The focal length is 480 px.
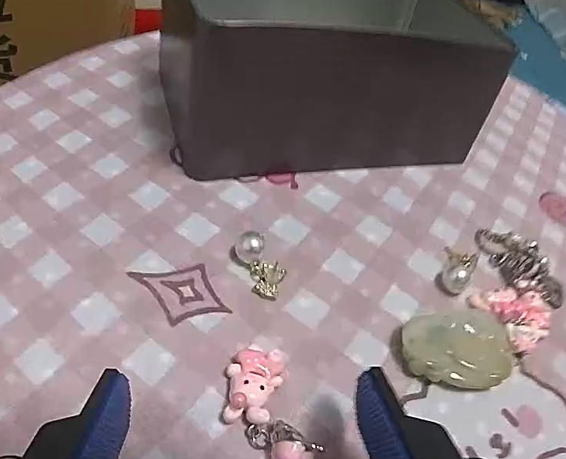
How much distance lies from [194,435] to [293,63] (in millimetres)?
124

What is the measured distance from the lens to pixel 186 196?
0.600ft

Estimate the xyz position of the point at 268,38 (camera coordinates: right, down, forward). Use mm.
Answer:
(-4, -63, 150)

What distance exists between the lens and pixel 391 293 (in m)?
0.17

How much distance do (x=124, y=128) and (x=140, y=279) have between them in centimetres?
8.3

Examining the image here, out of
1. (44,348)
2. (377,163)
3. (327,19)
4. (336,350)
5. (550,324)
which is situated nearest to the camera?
(44,348)

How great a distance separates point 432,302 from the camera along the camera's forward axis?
0.562 ft

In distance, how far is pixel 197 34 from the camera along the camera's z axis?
0.480 feet

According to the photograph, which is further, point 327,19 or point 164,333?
point 327,19

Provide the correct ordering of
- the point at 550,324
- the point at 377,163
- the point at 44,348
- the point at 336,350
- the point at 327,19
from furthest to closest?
1. the point at 327,19
2. the point at 377,163
3. the point at 550,324
4. the point at 336,350
5. the point at 44,348

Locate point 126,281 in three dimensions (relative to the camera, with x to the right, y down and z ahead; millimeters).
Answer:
(-51, 17, 152)

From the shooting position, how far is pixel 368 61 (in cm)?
16.8

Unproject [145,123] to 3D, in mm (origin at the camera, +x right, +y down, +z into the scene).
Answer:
(-62, -49, 208)

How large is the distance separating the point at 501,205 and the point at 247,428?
165mm

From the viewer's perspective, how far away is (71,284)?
0.15 meters

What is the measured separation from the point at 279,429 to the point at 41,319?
81 mm

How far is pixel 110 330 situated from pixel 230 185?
0.08 m

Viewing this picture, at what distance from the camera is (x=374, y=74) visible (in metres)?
0.17

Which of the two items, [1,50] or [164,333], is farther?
[1,50]

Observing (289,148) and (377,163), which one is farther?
(377,163)

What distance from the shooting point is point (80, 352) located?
13.2 cm

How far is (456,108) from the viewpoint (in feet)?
0.67

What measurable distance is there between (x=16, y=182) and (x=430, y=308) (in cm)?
16.8
